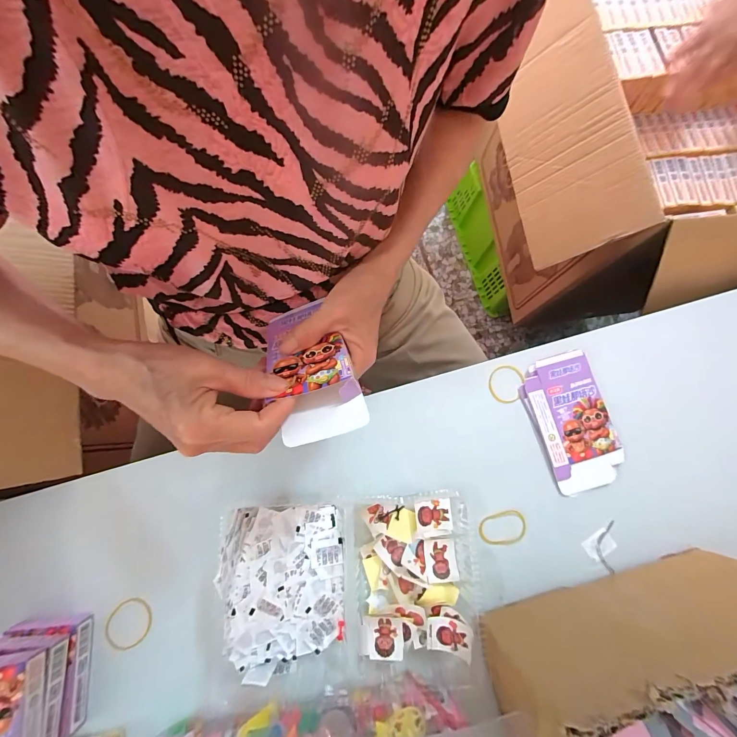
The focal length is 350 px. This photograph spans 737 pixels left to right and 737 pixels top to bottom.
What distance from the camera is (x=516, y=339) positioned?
44.37 inches

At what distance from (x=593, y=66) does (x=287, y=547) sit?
79.6 centimetres

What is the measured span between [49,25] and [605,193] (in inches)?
24.50

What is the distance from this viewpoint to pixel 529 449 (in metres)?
0.393

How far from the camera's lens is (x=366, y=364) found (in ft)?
1.000

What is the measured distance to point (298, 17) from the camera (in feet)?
0.551

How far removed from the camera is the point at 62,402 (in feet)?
1.257

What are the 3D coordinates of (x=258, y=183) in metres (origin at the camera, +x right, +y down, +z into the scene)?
(-0.074, -0.125, 0.237)

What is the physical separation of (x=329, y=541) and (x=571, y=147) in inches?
26.77

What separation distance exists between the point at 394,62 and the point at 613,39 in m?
0.621

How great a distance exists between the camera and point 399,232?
315 mm

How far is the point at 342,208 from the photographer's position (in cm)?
25.2

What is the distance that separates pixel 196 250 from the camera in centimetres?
24.6

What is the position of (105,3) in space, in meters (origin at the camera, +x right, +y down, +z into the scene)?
(-0.109, -0.152, 0.145)

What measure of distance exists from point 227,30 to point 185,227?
0.107m

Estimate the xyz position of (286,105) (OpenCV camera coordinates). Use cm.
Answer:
(-4.7, -15.0, 20.0)

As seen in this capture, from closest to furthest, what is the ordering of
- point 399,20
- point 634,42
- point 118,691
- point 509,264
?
1. point 399,20
2. point 118,691
3. point 634,42
4. point 509,264

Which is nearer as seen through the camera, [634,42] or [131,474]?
[131,474]

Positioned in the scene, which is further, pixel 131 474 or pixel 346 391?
pixel 131 474

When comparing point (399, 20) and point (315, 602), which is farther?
point (315, 602)

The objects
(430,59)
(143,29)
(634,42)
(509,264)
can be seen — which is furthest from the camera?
(509,264)

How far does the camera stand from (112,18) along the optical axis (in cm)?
15.0

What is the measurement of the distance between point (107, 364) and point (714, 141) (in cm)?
91.4
